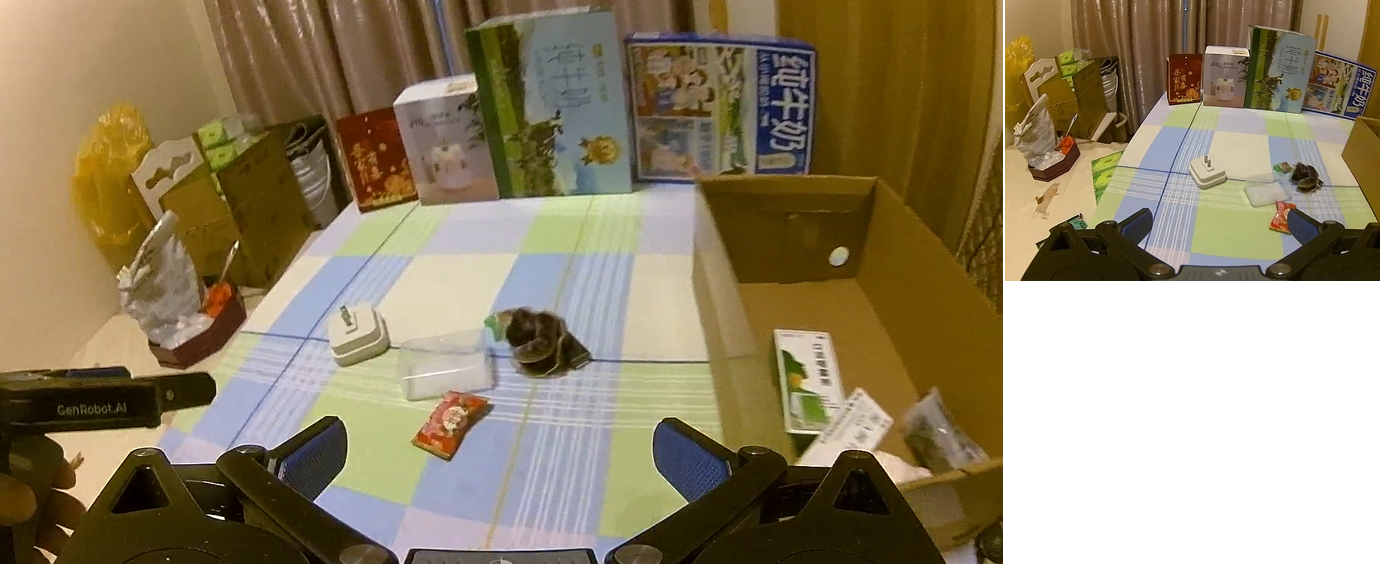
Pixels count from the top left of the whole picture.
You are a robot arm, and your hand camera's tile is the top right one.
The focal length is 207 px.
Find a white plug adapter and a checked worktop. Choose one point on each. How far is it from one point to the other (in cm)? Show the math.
White plug adapter: pixel (1208, 174), depth ≈ 40.0 cm
Checked worktop: pixel (1234, 233), depth ≈ 33.2 cm
Difference across the image ≈ 10.7 cm
Depth difference = 40.0 - 33.2 = 6.8 cm
Total distance = √(difference across the image² + depth difference²) = √(10.7² + 6.8²) = 12.7 cm
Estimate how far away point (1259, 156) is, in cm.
49.2
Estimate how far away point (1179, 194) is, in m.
0.39
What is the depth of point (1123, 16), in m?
1.12
